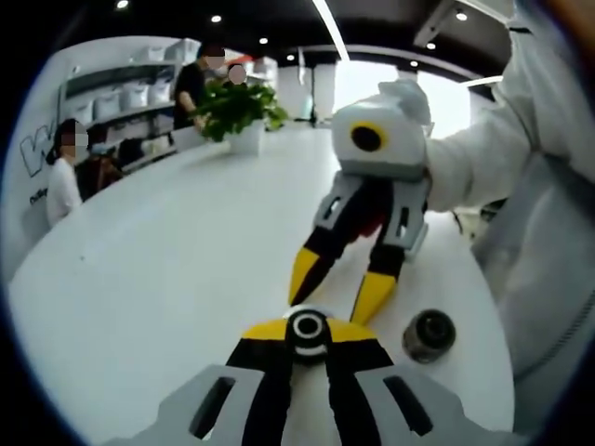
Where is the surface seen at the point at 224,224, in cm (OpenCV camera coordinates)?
(-11.1, -0.4, 26.2)

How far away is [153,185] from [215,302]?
1.663 feet

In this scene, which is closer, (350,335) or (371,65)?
(350,335)

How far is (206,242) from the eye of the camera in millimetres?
225

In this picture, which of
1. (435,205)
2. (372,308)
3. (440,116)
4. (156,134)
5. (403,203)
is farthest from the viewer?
(440,116)

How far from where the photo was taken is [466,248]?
21.0 centimetres

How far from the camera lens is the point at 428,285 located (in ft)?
0.539

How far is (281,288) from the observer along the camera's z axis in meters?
0.170

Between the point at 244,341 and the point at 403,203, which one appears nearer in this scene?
the point at 244,341

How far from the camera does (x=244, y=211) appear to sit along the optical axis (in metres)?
0.294

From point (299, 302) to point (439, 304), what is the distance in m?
0.132

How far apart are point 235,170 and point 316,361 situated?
1.620 ft

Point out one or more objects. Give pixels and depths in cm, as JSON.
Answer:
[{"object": "wheel", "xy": [307, 324], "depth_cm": 12.1}, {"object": "potted plant", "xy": [237, 107], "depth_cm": 53.7}]

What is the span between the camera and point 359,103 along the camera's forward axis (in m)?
0.117

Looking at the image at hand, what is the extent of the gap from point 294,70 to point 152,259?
5493 millimetres

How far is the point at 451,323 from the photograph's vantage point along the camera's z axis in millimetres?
105

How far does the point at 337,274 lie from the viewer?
18.5 cm

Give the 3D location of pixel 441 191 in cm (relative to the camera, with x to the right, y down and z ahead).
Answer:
(15.1, -3.9, 17.6)
